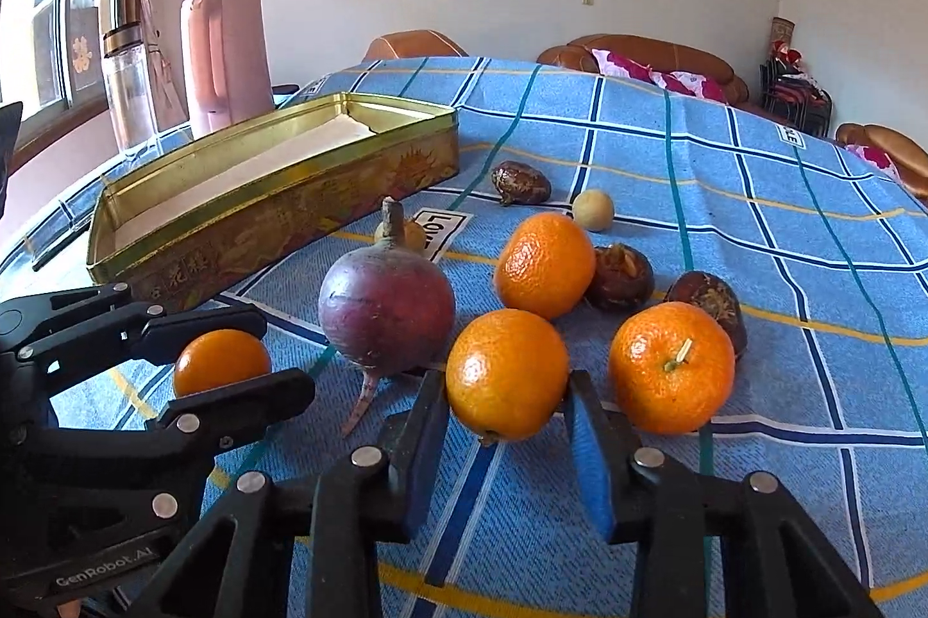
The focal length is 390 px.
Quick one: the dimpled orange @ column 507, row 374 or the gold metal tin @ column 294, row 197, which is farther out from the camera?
The gold metal tin.
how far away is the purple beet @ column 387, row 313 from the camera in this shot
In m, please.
Depth: 0.12 m.
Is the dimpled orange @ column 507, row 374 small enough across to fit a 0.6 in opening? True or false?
False
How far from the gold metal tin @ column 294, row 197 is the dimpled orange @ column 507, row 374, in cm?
approx 17 cm
